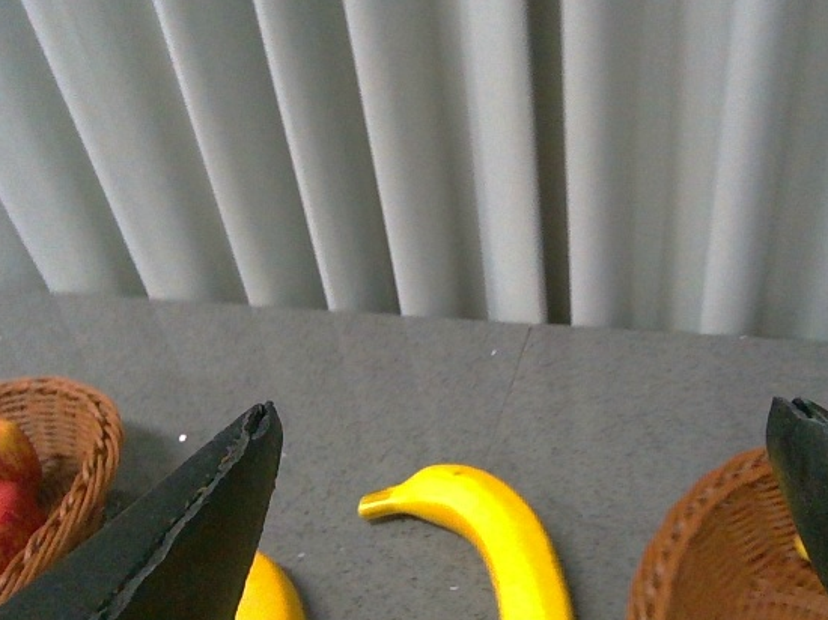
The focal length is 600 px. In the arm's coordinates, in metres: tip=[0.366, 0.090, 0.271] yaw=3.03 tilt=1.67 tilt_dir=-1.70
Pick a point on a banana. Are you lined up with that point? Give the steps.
Banana: pixel (459, 498)
Going straight down, the gripper lands: below the image
Gap right in the image ≈ -0.035 m
Gap up in the image ≈ 0.190 m
Image right, in the arm's axes = (cos(yaw), sin(yaw)) = (cos(3.03), sin(3.03)) = (-0.994, 0.111)
Image up, in the arm's axes = (-sin(yaw), cos(yaw)) = (-0.111, -0.994)
Move = gap right · image right + gap up · image up = -0.035 · (-0.994, 0.111) + 0.190 · (-0.111, -0.994) = (0.014, -0.193) m
New position = tip + move = (0.366, 0.090) + (0.014, -0.193) = (0.380, -0.103) m
Distance to move = √(0.014² + (-0.193)²) = 0.194 m
Lined up (within 0.02 m)? 0.194 ≥ 0.02, so no
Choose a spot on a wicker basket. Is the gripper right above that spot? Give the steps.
Wicker basket: pixel (720, 571)
Going straight down, the gripper lands: below the image
Gap right in the image ≈ 0.097 m
Gap up in the image ≈ 0.134 m
Image right, in the arm's axes = (cos(yaw), sin(yaw)) = (cos(3.03), sin(3.03)) = (-0.994, 0.111)
Image up, in the arm's axes = (-sin(yaw), cos(yaw)) = (-0.111, -0.994)
Move = gap right · image right + gap up · image up = 0.097 · (-0.994, 0.111) + 0.134 · (-0.111, -0.994) = (-0.111, -0.122) m
New position = tip + move = (0.366, 0.090) + (-0.111, -0.122) = (0.255, -0.032) m
Distance to move = √((-0.111)² + (-0.122)²) = 0.165 m
Lined up (within 0.02 m)? 0.165 ≥ 0.02, so no
